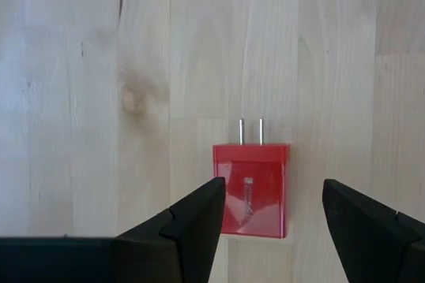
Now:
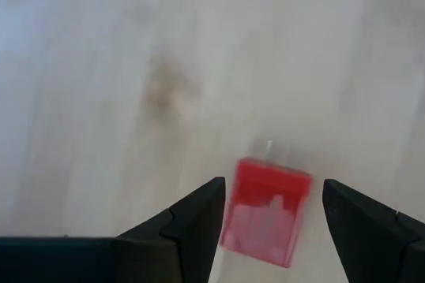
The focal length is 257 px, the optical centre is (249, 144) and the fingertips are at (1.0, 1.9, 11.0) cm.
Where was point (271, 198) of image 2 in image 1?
[252, 172]
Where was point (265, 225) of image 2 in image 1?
[249, 197]
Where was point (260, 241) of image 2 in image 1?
[250, 216]
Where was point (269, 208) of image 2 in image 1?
[253, 182]
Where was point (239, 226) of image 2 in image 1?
[229, 205]
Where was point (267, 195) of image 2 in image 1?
[248, 170]
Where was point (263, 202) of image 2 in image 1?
[245, 178]
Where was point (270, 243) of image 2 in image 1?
[261, 217]
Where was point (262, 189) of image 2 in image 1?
[242, 166]
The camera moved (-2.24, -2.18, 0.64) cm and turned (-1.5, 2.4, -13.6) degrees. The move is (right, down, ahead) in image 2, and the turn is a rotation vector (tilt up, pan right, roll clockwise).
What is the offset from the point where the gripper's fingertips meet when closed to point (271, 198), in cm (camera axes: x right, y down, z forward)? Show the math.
Same point in image 1: (252, 172)
Lens distortion: small
With the camera's turn undone = (252, 172) rotated by (1.5, -2.4, 13.6) degrees = (235, 164)
Disparity in x = 235 - 271 = -36 px
Pixels from centre = 235 - 249 = -14 px
Depth = (focal length * move right - pixels from centre * move ahead) / disparity = (257 * (-2.24) - (-14) * 0.64) / (-36) = (-575.68 - (-8.96)) / (-36) = -566.72 / (-36) = 15.7 cm
Right of the camera = (x - centre x) * depth / focal length = (271 - 249) * 15.7 / 257 = 1.3 cm
Down from the camera = (y - centre y) * depth / focal length = (198 - 144) * 15.7 / 257 = 3.3 cm
Offset = (right, down, depth) - fingertips = (1.3, 3.3, 15.7) - (1.0, 1.9, 11.0) = (0.3, 1.4, 4.7) cm
Is that point where the fingertips would close? no
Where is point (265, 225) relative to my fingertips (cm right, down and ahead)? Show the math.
Same point in image 1: (249, 197)
Lens distortion: small
With the camera's turn undone = (249, 197) rotated by (1.5, -2.4, 13.6) degrees = (227, 187)
Disparity in x = 227 - 265 = -38 px
Pixels from centre = 227 - 249 = -22 px
Depth = (focal length * move right - pixels from centre * move ahead) / disparity = (257 * (-2.24) - (-22) * 0.64) / (-38) = (-575.68 - (-14.08)) / (-38) = -561.6 / (-38) = 14.8 cm
Right of the camera = (x - centre x) * depth / focal length = (265 - 249) * 14.8 / 257 = 0.9 cm
Down from the camera = (y - centre y) * depth / focal length = (225 - 144) * 14.8 / 257 = 4.7 cm
Offset = (right, down, depth) - fingertips = (0.9, 4.7, 14.8) - (1.0, 1.9, 11.0) = (-0.1, 2.8, 3.8) cm
Is that point where the fingertips would close? no
